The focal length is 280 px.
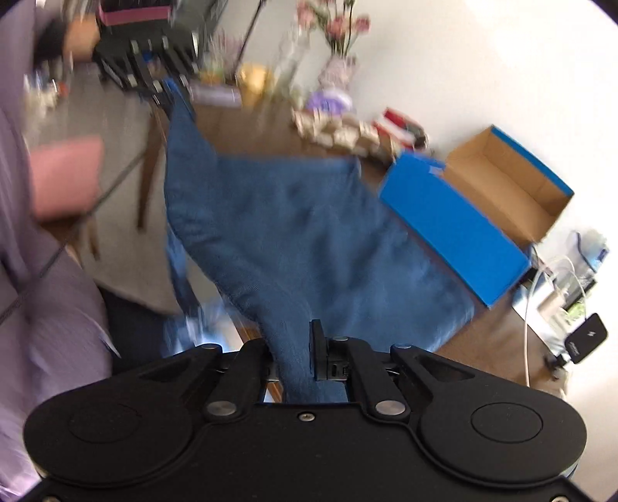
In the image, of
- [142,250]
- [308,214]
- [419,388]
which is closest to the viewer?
[419,388]

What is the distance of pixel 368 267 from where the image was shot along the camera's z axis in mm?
343

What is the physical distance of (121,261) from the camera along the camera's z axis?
3.369ft

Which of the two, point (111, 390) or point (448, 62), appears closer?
point (111, 390)

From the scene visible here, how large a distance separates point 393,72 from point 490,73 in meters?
0.382

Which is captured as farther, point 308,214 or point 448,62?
point 448,62

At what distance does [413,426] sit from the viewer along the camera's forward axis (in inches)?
1.97

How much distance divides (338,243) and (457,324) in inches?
7.28

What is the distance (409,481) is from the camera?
0.114 feet

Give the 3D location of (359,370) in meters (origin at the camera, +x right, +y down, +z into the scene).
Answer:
(0.016, 0.032, 0.075)

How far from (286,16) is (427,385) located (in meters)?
1.913

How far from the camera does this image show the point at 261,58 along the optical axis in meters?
1.497

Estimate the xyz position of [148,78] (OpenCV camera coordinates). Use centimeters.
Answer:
(-14.9, -16.9, 20.9)

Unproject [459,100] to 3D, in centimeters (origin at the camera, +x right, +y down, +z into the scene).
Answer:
(49.3, -48.7, 71.7)

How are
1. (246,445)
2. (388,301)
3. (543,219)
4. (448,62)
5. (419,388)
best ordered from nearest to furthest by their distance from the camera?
1. (246,445)
2. (419,388)
3. (388,301)
4. (543,219)
5. (448,62)

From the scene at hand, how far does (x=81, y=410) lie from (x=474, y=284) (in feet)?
1.579

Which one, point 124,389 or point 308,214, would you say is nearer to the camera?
point 124,389

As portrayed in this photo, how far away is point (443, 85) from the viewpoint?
746 mm

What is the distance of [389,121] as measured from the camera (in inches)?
32.21

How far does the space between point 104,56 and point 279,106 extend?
0.659 m

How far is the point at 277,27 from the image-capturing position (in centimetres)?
136.5

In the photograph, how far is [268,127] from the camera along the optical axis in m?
0.595

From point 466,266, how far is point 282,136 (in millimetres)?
445
